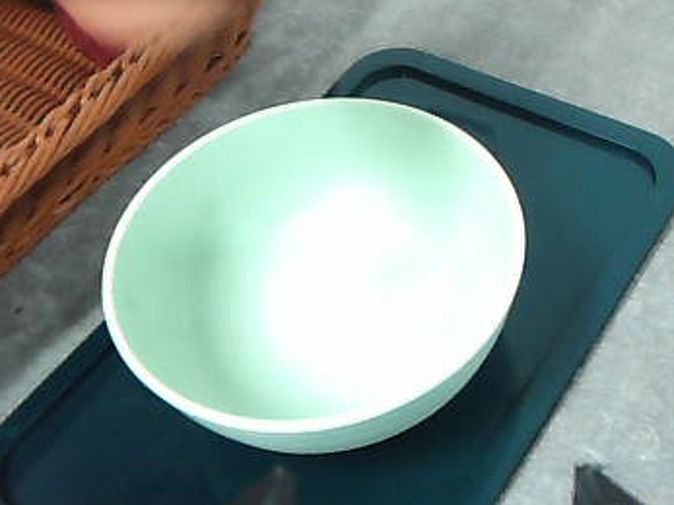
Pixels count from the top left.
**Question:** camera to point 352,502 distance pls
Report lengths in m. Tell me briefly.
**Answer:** 0.289 meters from the camera.

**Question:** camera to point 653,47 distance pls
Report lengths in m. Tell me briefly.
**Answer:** 0.403 meters from the camera.

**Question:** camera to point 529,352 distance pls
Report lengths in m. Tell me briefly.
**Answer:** 0.313 meters from the camera.

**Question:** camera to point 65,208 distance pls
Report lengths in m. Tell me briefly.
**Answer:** 0.387 meters from the camera.

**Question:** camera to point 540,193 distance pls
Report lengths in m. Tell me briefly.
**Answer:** 0.356 meters from the camera.

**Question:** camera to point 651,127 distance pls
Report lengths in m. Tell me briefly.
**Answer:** 0.373 meters from the camera.

